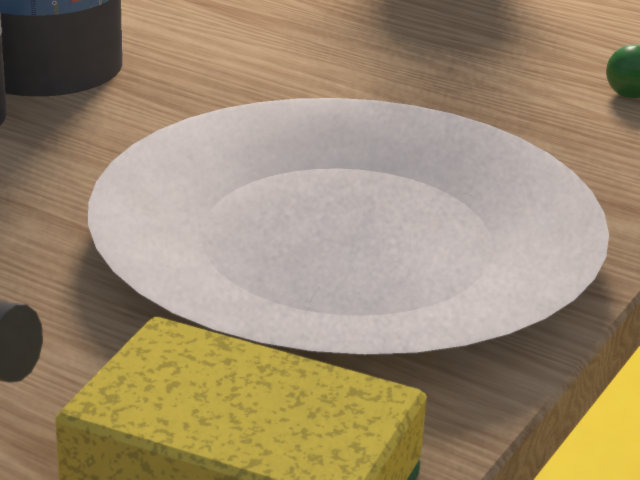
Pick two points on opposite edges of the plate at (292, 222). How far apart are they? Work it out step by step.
Physical size ~ 19.8 cm
Endpoints: (88, 209), (607, 242)
Size in pixels = sqrt((607 - 88)**2 + (242 - 209)**2) = 520 px
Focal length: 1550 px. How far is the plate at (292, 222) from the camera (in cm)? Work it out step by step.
Distance from the camera = focal length * physical size / size in pixels = 1550 * 19.8 / 520 = 59.0 cm
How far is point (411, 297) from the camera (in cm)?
57.0
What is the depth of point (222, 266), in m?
0.584
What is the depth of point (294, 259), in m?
0.590
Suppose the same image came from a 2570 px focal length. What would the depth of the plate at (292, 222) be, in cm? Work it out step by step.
Distance from the camera = focal length * physical size / size in pixels = 2570 * 19.8 / 520 = 97.9 cm
